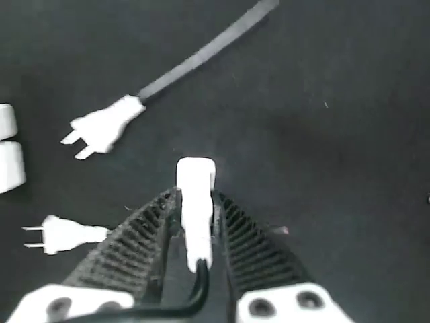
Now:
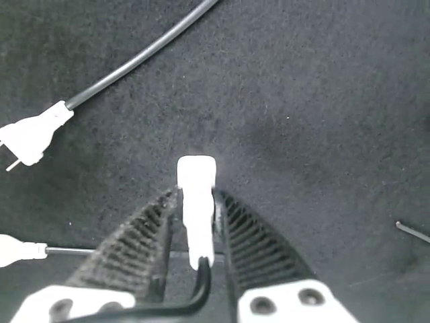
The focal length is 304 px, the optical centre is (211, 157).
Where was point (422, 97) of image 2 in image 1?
out of view
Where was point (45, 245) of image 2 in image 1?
[107, 227]
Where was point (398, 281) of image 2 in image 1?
out of view
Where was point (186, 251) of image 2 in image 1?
hidden
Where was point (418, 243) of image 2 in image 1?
out of view
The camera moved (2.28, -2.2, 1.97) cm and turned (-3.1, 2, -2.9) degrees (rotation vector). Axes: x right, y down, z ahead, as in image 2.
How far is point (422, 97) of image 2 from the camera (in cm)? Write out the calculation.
Same point in image 1: out of view, so can't triangulate
Depth by eye ≈ 17.0 cm
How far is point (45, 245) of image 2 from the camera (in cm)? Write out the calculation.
Same point in image 1: (107, 227)
Lens distortion: small
Corrected for the turn = (107, 227) rotated by (3.1, -2, 2.9) degrees = (93, 205)
Parallax in x = 93 - 45 = 48 px
Pixels from centre = 93 - 211 = -118 px
Depth = (focal length × move right - pixels from centre × move ahead) / parallax = (304 × 2.28 - (-118) × 1.97) / 48 = (693.12 - (-232.46)) / 48 = 925.58 / 48 = 19.3 cm
